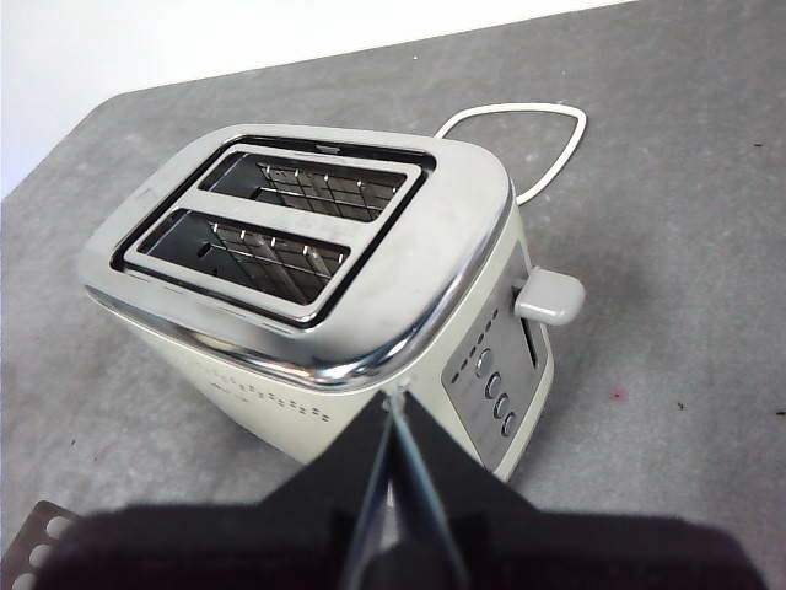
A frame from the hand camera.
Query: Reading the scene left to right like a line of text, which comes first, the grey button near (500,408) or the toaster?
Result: the toaster
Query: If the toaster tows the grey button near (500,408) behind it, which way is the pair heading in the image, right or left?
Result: left
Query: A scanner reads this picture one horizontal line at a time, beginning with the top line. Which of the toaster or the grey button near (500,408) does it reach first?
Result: the toaster
